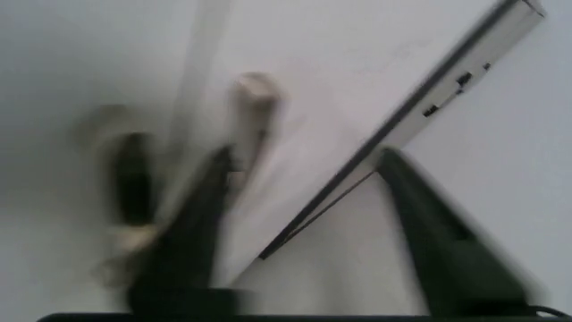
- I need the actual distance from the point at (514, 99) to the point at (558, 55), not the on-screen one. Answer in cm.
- 12.7 centimetres
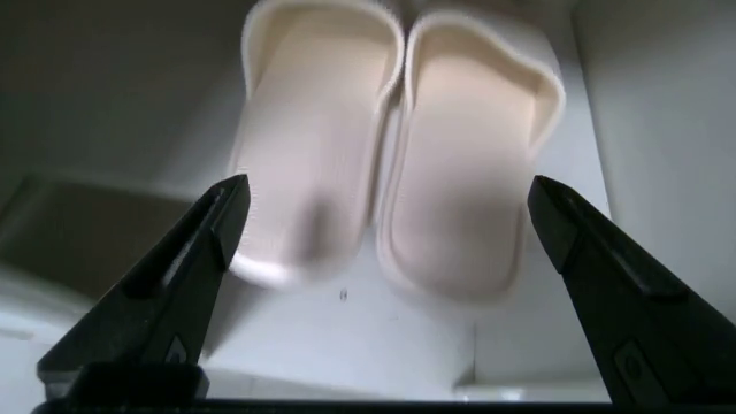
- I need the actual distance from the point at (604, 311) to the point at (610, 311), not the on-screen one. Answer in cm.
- 0.2 centimetres
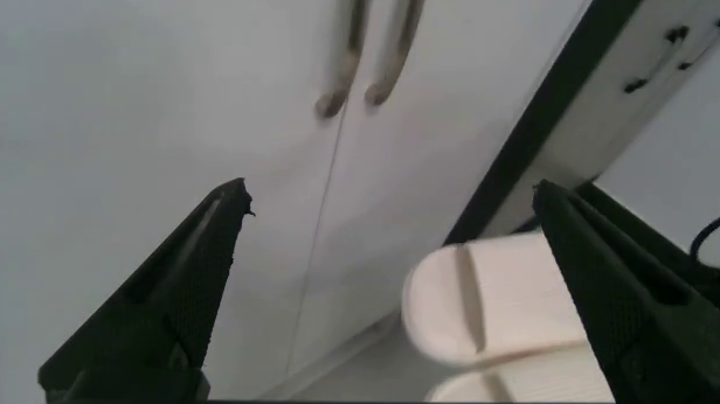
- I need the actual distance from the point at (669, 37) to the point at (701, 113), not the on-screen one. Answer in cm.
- 40.7 centimetres
